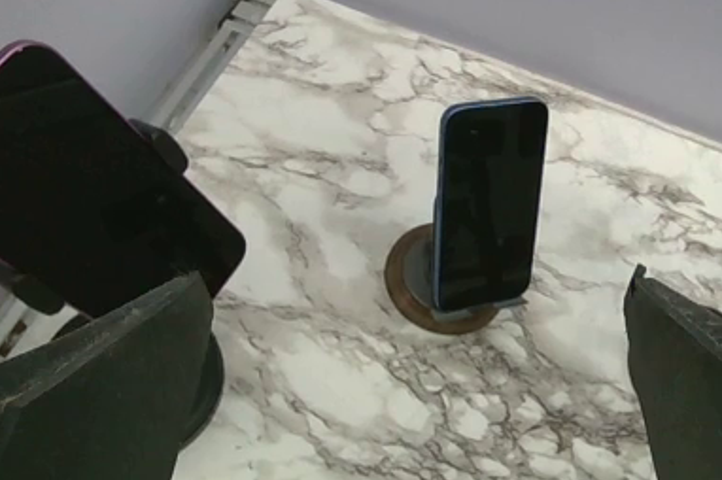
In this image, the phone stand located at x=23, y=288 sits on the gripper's left.
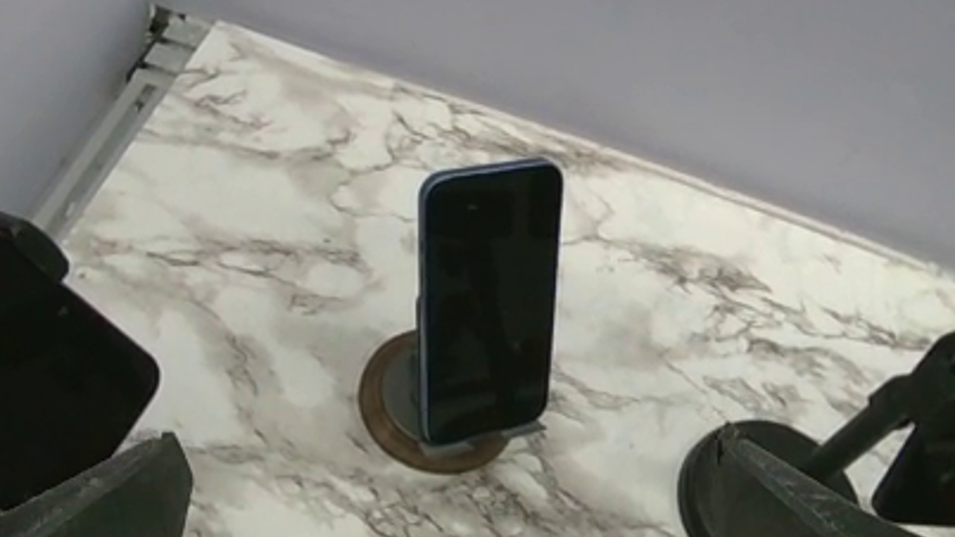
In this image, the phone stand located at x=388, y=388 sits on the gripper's left.
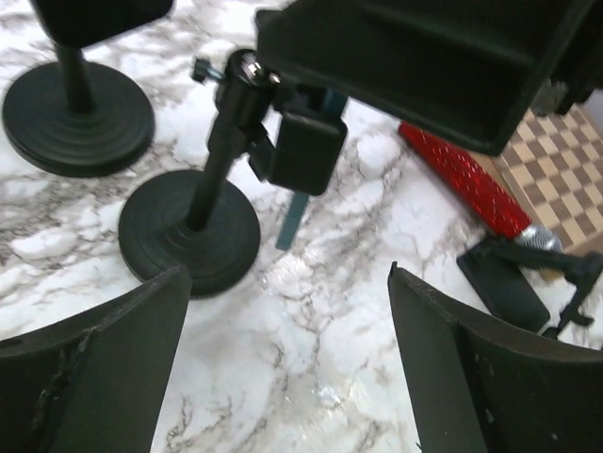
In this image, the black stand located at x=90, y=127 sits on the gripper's left.
